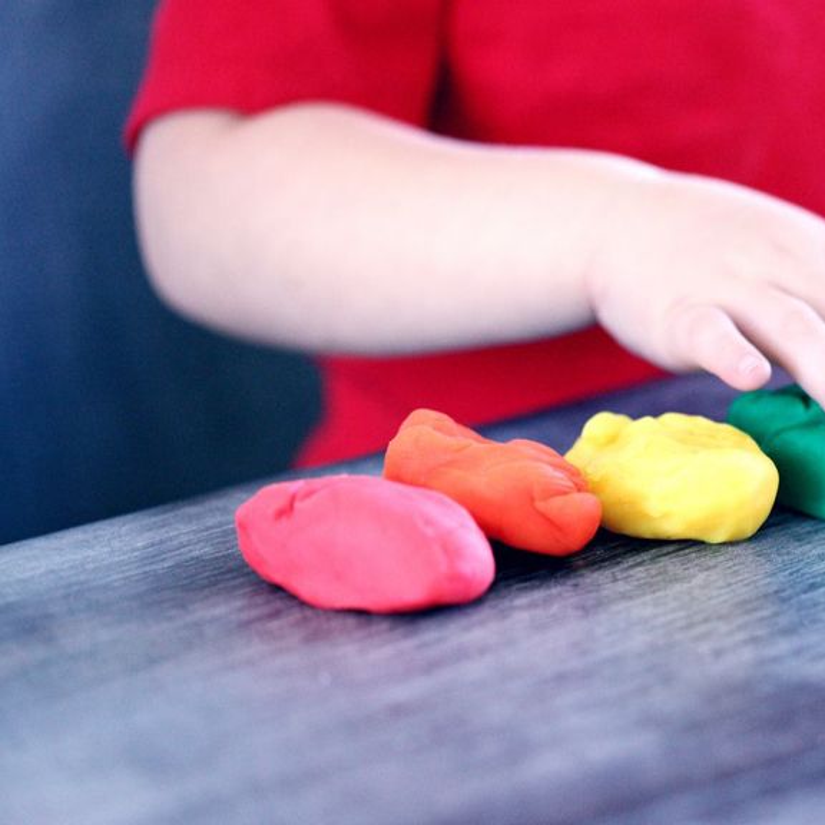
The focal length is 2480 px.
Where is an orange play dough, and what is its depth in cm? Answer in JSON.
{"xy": [497, 483], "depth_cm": 57.9}
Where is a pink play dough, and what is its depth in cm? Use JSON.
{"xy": [364, 543], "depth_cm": 55.3}
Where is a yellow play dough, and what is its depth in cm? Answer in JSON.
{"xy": [675, 477], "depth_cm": 58.8}
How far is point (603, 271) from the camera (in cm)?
66.6
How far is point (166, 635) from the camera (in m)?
0.542
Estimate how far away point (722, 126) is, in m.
0.802
